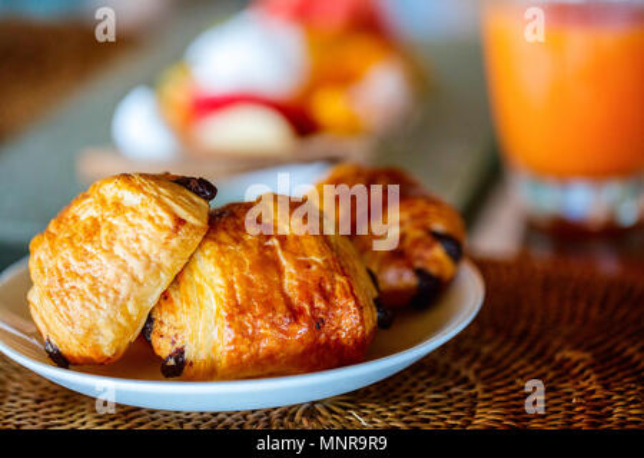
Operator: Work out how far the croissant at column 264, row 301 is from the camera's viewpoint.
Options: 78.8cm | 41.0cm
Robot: 41.0cm
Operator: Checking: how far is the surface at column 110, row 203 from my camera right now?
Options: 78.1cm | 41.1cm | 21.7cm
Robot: 41.1cm
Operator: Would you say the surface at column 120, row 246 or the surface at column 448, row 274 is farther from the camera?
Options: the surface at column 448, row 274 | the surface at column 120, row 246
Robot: the surface at column 448, row 274
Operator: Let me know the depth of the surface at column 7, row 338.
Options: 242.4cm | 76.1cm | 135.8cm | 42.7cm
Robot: 42.7cm
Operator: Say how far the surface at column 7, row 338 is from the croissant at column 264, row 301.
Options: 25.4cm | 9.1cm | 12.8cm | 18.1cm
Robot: 9.1cm
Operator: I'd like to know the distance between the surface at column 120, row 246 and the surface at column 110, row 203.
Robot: 1.7cm
